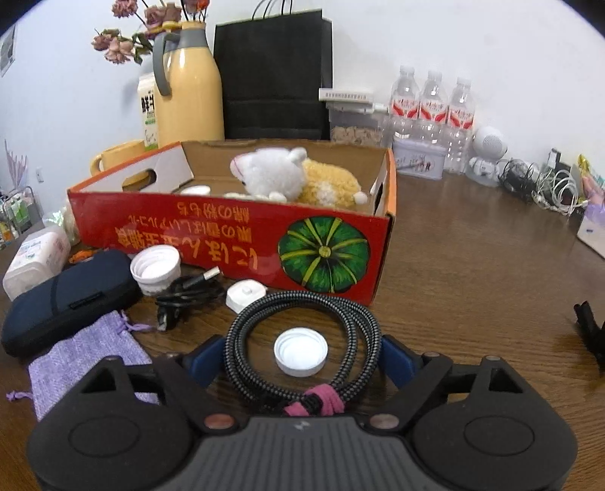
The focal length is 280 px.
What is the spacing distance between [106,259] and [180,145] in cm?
28.4

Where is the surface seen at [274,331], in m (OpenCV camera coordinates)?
(-0.018, 0.038, 0.177)

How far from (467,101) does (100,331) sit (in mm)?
700

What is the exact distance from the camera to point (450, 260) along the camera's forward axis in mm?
252

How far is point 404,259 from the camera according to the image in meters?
0.251

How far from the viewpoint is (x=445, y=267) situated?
0.792ft

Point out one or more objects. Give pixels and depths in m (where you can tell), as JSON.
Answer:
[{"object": "larger white lid", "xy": [155, 269], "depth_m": 0.188}, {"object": "coiled braided cable", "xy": [303, 321]}, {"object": "white cap", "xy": [300, 350], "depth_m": 0.154}, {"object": "black cable", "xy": [189, 294]}, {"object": "plush toy", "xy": [295, 182], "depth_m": 0.220}, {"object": "navy pouch", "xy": [63, 298], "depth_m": 0.153}]

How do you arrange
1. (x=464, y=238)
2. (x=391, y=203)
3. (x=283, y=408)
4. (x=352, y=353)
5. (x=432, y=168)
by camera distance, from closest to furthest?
(x=283, y=408) → (x=352, y=353) → (x=391, y=203) → (x=464, y=238) → (x=432, y=168)

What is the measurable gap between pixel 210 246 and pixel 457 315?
7.65 inches

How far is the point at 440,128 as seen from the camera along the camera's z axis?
48.9 cm

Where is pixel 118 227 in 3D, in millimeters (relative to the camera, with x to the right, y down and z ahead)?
(-172, -42, 219)

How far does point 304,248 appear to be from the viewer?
0.179 m

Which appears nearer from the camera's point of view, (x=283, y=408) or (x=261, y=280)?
(x=283, y=408)

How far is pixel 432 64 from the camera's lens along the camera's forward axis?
44.5 cm

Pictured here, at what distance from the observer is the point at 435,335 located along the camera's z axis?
17.6cm

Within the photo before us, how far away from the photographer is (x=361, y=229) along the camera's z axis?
0.526ft

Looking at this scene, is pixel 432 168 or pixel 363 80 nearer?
pixel 432 168

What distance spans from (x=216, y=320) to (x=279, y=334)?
4.6cm
